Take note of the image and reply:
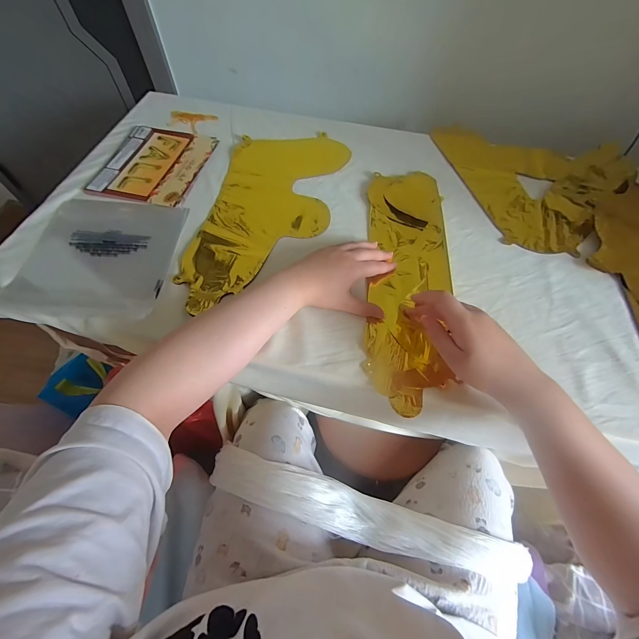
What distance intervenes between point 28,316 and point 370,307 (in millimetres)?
461

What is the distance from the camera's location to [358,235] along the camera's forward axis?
1.620 feet

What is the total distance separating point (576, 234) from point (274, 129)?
59.5cm

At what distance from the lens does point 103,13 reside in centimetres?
76.3

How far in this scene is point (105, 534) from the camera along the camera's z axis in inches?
8.69

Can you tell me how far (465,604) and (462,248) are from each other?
0.513m

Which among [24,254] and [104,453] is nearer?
[104,453]

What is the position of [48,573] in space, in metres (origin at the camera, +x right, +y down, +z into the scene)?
(-0.166, 0.155, 0.186)

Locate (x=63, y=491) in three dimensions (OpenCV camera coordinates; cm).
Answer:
(-19.1, 12.8, 22.6)

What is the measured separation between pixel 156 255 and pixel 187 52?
736mm

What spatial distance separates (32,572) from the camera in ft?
0.596

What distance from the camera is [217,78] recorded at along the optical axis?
2.934 ft

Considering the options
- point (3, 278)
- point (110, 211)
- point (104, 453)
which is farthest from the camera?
point (110, 211)

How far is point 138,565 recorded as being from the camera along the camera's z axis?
0.239 meters

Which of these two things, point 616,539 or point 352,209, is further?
point 352,209

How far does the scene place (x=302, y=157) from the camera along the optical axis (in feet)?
1.892

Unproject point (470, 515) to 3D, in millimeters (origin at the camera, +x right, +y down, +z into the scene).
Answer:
(245, 317, 491)

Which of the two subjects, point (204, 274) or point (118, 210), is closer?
point (204, 274)

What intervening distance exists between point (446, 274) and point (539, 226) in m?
0.211

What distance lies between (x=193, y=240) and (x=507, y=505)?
0.691 m

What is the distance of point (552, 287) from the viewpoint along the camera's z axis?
0.457m

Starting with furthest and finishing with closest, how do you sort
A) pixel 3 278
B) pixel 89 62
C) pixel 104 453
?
pixel 89 62
pixel 3 278
pixel 104 453

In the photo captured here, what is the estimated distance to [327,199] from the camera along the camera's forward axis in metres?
0.532
